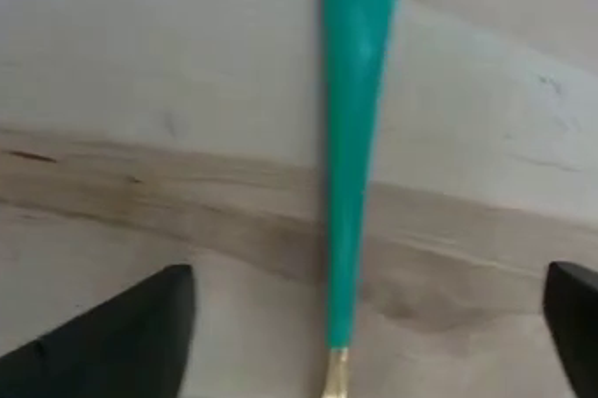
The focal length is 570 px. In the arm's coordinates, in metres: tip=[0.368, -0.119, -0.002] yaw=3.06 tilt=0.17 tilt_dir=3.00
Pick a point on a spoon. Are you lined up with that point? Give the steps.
Spoon: pixel (346, 150)
Where the gripper would land: (377, 279)
Error right in the image ≈ -0.006 m
Error up in the image ≈ 0.028 m
Image right, in the arm's axes = (cos(yaw), sin(yaw)) = (cos(3.06), sin(3.06)) = (-0.997, 0.082)
Image up, in the arm's axes = (-sin(yaw), cos(yaw)) = (-0.082, -0.997)
Move = error right × image right + error up × image up = -0.006 × (-0.997, 0.082) + 0.028 × (-0.082, -0.997) = (0.004, -0.028) m
Target = tip + move = (0.368, -0.119) + (0.004, -0.028) = (0.372, -0.147) m
Length of the move = √(0.004² + (-0.028)²) = 0.028 m
Lined up (within 0.02 m)? 0.028 ≥ 0.02, so no
